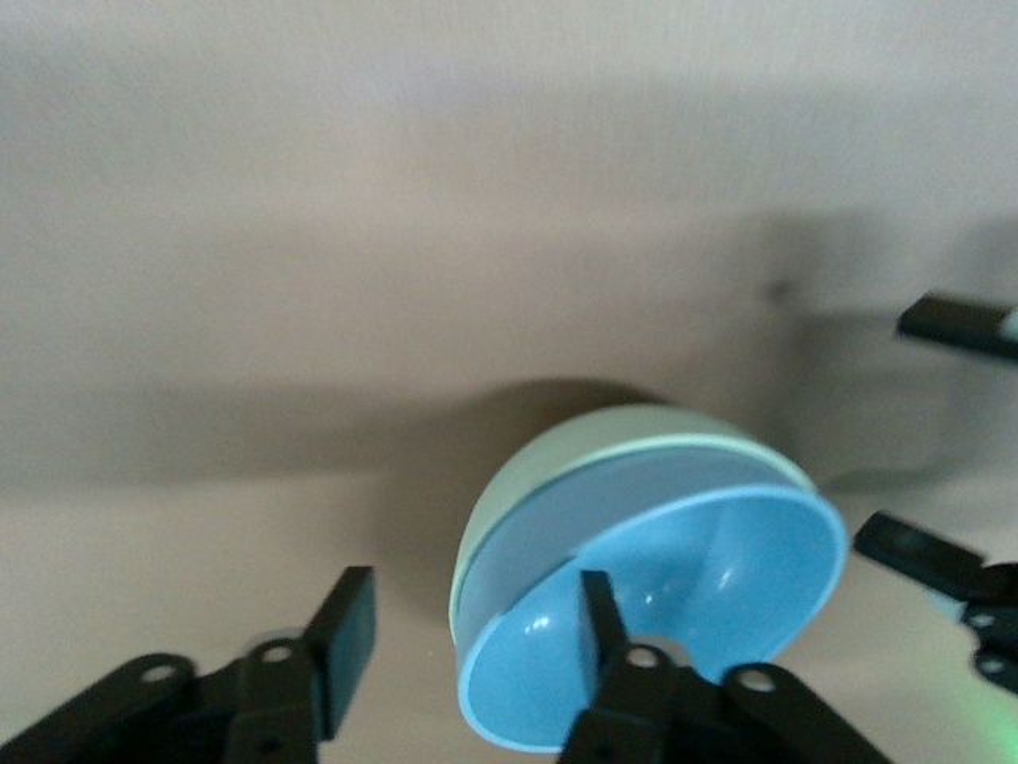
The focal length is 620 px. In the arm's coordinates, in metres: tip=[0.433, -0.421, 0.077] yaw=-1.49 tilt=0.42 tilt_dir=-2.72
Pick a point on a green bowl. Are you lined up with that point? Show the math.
Green bowl: at (519, 473)
Where the gripper would land: (471, 590)
Gap right in the image ≈ 0.019 m
Gap up in the image ≈ 0.015 m
Image right, in the arm's axes = (cos(yaw), sin(yaw)) = (cos(-1.49), sin(-1.49)) = (0.081, -0.997)
Image up, in the arm's axes = (-sin(yaw), cos(yaw)) = (0.997, 0.081)
Move = gap right × image right + gap up × image up = 0.019 × (0.081, -0.997) + 0.015 × (0.997, 0.081) = (0.016, -0.018) m
Target = tip + move = (0.433, -0.421) + (0.016, -0.018) = (0.449, -0.439) m
Distance to move = √(0.016² + (-0.018)²) = 0.024 m
Lined up (within 0.02 m)? 0.024 ≥ 0.02, so no
